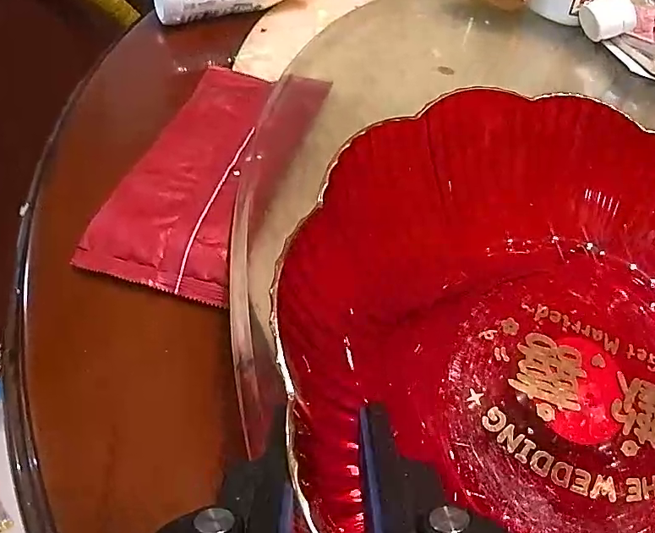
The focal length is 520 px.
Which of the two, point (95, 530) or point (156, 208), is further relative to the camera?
point (156, 208)

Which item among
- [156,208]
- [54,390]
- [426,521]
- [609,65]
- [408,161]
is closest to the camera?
[426,521]

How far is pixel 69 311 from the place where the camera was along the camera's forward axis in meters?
0.21

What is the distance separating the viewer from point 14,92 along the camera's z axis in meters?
0.88

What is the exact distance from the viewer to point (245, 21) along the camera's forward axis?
410 millimetres

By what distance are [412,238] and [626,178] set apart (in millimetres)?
99

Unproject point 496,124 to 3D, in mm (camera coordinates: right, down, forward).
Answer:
(60, -51, 174)

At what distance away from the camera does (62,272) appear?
226mm

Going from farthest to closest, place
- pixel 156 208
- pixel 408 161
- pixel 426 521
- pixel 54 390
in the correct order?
pixel 156 208 > pixel 54 390 > pixel 408 161 > pixel 426 521

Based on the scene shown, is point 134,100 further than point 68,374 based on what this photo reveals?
Yes

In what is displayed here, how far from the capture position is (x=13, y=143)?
0.93 m

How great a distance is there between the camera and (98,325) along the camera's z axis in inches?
8.26

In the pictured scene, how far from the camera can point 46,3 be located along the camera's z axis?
84.7cm

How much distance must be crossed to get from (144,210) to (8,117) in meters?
0.91

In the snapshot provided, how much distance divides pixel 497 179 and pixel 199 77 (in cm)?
24.6

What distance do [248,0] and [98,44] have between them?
81.9 cm

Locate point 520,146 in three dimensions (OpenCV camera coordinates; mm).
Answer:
(71, -44, 179)

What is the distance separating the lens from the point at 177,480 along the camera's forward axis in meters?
0.17

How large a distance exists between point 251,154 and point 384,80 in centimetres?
14.5

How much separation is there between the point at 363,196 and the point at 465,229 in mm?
45

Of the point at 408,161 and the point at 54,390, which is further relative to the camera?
the point at 54,390

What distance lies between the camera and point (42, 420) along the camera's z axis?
17.9 centimetres

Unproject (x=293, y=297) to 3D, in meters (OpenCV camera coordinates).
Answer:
(-0.009, 0.008, 0.132)
